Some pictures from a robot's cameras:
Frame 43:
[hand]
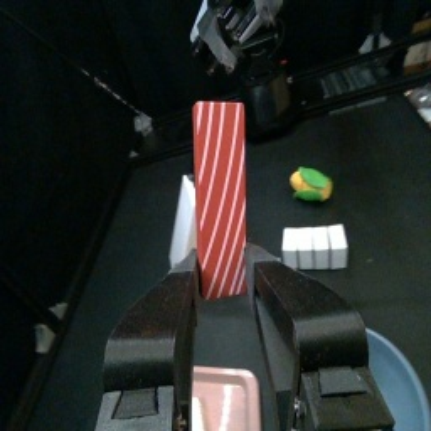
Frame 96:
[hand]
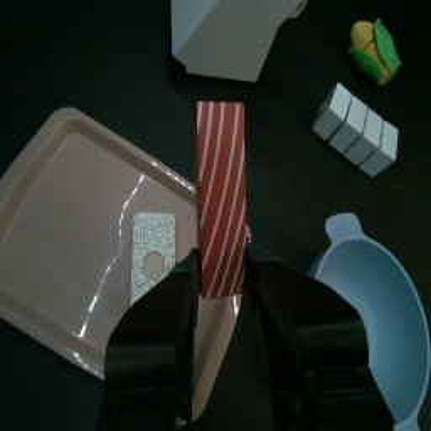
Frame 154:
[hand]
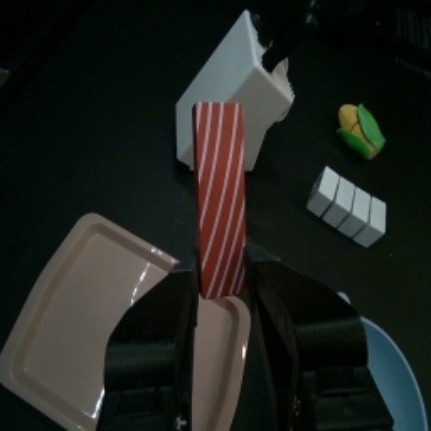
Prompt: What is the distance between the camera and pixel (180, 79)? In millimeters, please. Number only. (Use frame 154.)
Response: 427

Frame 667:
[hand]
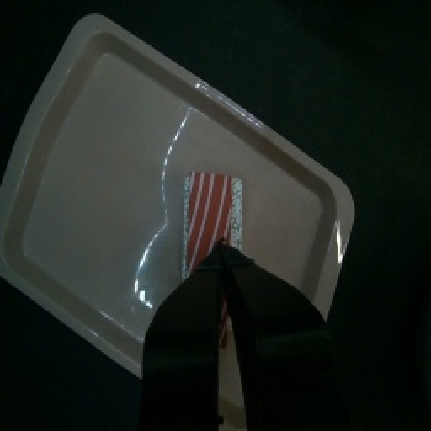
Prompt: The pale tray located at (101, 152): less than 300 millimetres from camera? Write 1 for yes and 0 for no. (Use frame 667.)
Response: 1

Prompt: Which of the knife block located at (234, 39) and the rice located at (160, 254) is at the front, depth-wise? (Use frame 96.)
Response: rice

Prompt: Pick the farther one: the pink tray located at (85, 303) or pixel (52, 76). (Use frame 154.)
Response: pixel (52, 76)

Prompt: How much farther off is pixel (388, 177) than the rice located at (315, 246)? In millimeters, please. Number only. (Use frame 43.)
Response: 71

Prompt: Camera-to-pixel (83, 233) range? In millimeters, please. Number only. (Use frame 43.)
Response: 614

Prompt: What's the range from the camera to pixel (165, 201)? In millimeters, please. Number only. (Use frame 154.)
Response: 340

